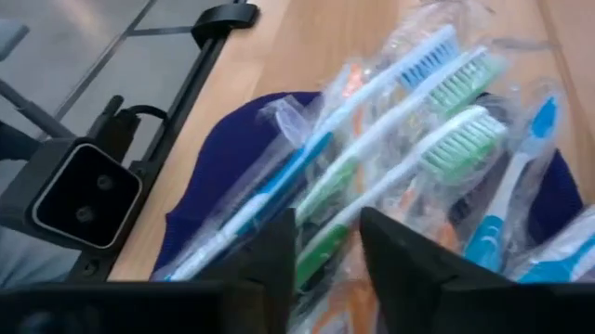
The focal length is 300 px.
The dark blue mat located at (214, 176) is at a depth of 17.2 cm.
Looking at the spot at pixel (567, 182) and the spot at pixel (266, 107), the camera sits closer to the spot at pixel (567, 182).
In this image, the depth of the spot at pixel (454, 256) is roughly 6.8 cm.
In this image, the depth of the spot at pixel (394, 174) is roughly 10.1 cm.
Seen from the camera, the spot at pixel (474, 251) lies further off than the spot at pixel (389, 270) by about 2.0 cm.
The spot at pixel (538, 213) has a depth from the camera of 12.6 cm.
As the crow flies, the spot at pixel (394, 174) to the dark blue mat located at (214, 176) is 10.7 cm.
